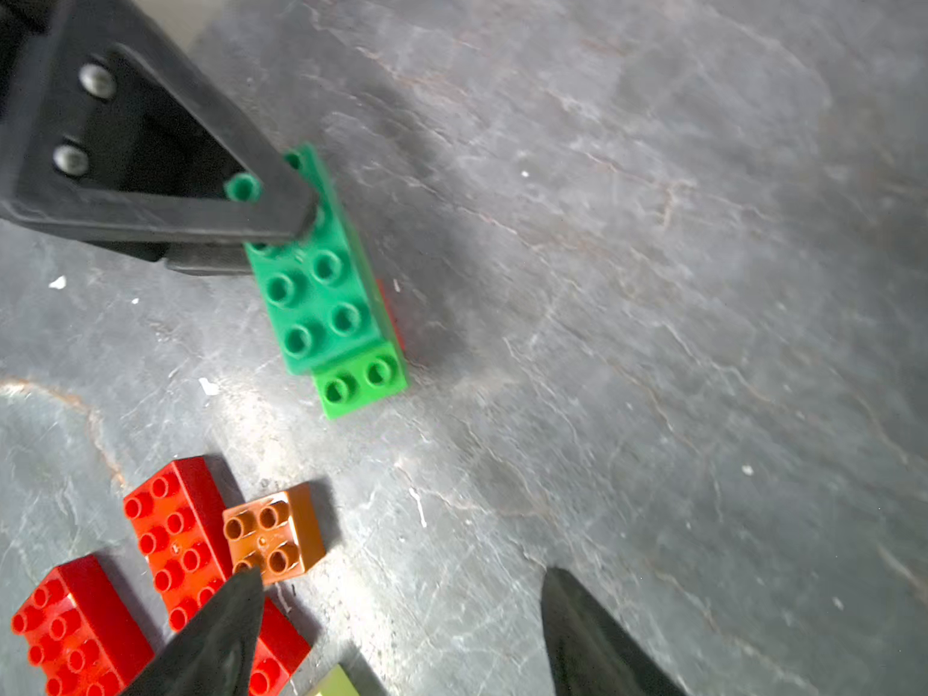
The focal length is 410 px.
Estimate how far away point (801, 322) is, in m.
0.148
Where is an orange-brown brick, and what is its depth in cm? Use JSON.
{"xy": [271, 527], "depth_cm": 16.1}
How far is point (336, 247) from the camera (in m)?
0.126
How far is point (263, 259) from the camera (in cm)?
12.8
